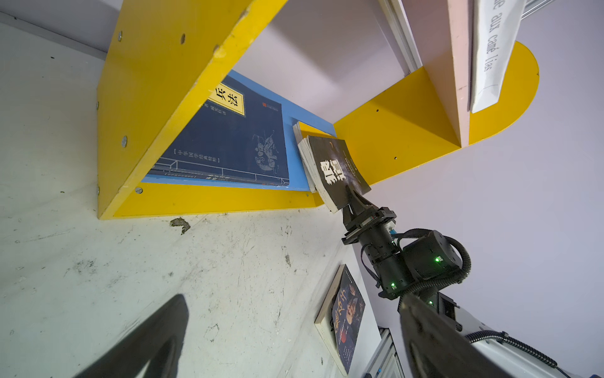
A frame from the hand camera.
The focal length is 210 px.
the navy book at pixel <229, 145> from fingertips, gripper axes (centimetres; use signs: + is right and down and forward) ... (-7.9, -1.2, +19.6)
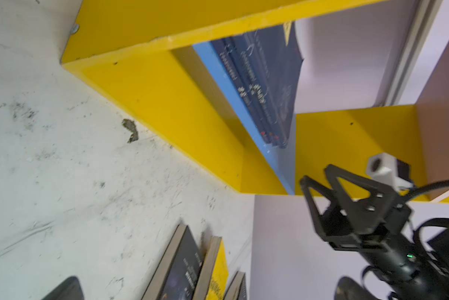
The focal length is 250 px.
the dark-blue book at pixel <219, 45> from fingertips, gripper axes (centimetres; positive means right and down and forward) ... (+0.8, -6.8, +13.3)
